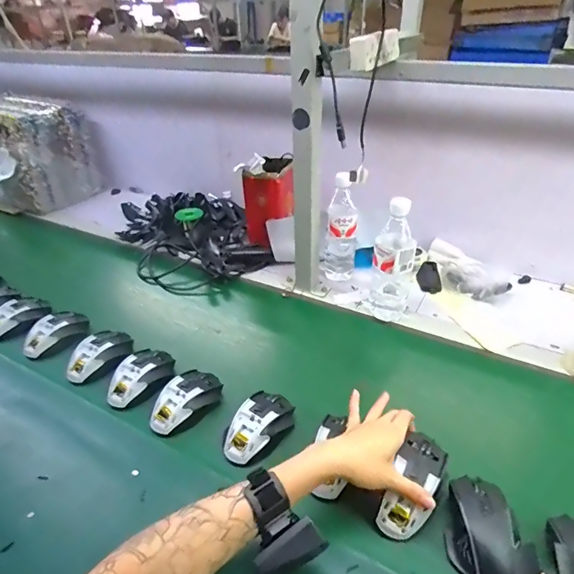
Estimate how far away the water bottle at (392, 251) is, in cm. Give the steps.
Endpoints: (400, 196), (386, 322)
Actual span: about 22.5 cm
Span in the image = sqrt((400 - 386)^2 + (322 - 196)^2) = 127 px
Focal length: about 420 px
Distance from the camera = focal length * actual span / span in the image = 420 * 22.5 / 127 = 74.4 cm
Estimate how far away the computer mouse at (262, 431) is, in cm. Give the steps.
Endpoints: (285, 397), (226, 458)
Actual span: about 11.8 cm
Span in the image = sqrt((285 - 226)^2 + (458 - 397)^2) = 85 px
Distance from the camera = focal length * actual span / span in the image = 420 * 11.8 / 85 = 58.3 cm
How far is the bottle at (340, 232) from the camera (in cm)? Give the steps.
Endpoints: (347, 171), (336, 281)
Actual span: about 22.6 cm
Span in the image = sqrt((347 - 336)^2 + (281 - 171)^2) = 111 px
Distance from the camera = focal length * actual span / span in the image = 420 * 22.6 / 111 = 85.5 cm
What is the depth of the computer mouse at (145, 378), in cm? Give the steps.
Endpoints: (107, 403), (167, 352)
Actual span: about 12.5 cm
Span in the image = sqrt((167 - 107)^2 + (403 - 352)^2) = 79 px
Distance from the camera = focal length * actual span / span in the image = 420 * 12.5 / 79 = 66.5 cm
